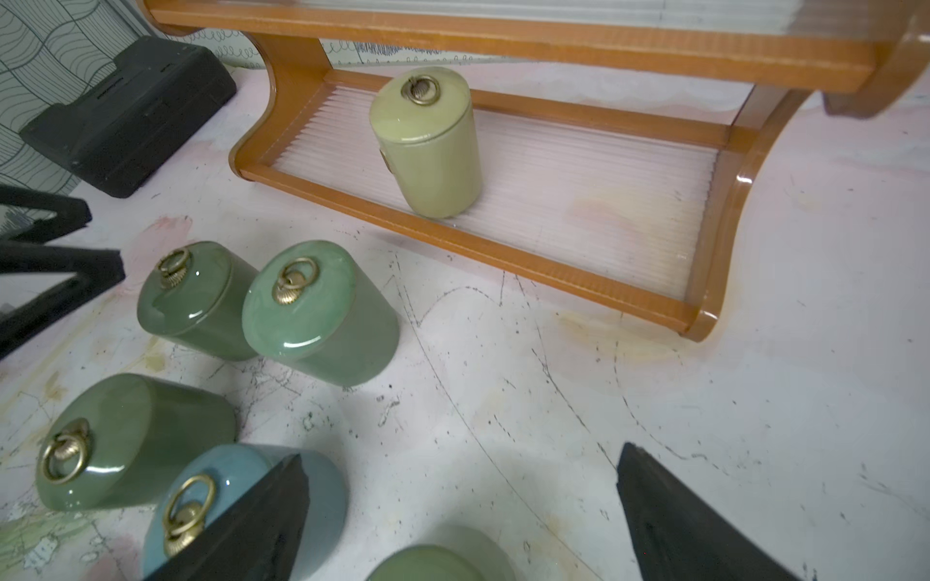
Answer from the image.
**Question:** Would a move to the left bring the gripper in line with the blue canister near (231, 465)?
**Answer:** Yes.

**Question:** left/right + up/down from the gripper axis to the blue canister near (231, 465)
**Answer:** 4.8 in left, 2.7 in down.

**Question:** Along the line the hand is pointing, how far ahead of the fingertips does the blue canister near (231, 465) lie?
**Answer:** 2.0 in.

